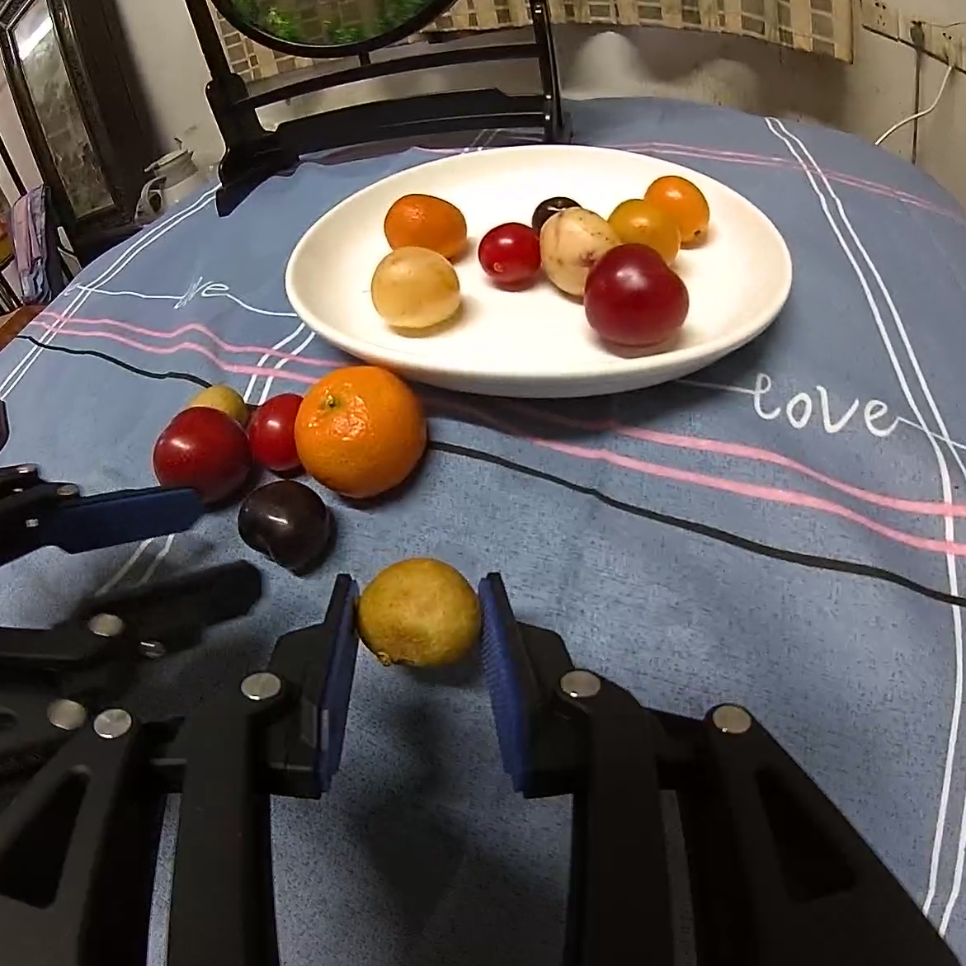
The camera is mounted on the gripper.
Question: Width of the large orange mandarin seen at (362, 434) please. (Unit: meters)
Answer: It measures about 0.045 m.

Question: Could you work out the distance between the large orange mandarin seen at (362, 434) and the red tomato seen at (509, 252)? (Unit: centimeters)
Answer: Best guess: 12.1 cm.

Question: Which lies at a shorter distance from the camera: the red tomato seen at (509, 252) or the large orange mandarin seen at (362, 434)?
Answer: Pretty sure it's the large orange mandarin.

